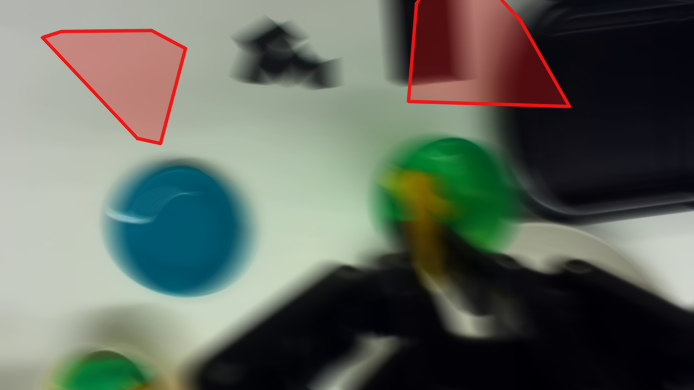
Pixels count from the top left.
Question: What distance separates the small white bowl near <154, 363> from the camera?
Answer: Roughly 29.2cm

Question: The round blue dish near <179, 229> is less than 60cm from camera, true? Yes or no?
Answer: Yes

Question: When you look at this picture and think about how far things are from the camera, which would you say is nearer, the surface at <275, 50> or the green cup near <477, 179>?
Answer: The green cup near <477, 179>

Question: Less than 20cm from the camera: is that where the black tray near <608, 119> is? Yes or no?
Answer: No

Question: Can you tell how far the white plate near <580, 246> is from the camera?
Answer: Roughly 29.3cm

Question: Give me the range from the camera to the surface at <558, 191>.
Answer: Roughly 30.1cm

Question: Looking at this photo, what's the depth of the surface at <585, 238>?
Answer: Roughly 28.5cm

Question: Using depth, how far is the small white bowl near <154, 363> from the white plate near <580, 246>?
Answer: Roughly 32.4cm

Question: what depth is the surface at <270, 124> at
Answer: Roughly 29.6cm

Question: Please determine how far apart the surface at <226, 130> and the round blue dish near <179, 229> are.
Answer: Roughly 8.3cm

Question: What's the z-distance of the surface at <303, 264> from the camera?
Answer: Roughly 30.8cm

